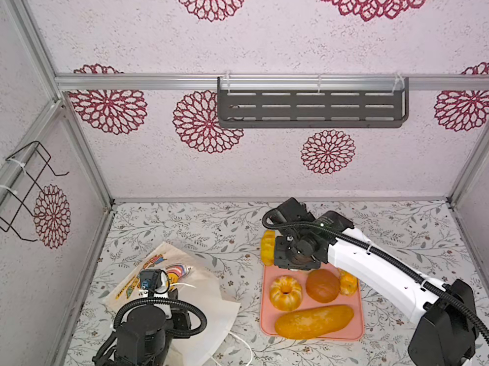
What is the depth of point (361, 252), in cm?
57.9
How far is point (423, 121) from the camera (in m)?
1.064
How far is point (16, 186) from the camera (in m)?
0.788
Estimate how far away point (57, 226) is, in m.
0.996
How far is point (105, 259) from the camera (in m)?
1.091
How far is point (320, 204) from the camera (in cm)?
123.4
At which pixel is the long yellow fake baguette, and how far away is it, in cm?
(305, 324), 89.6 cm
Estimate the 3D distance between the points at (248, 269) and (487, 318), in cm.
65.4
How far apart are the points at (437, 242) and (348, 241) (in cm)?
66.8
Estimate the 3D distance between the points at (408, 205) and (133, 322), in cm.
99.3
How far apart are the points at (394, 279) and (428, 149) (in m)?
0.753
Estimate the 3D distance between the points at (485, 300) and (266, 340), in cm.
60.9
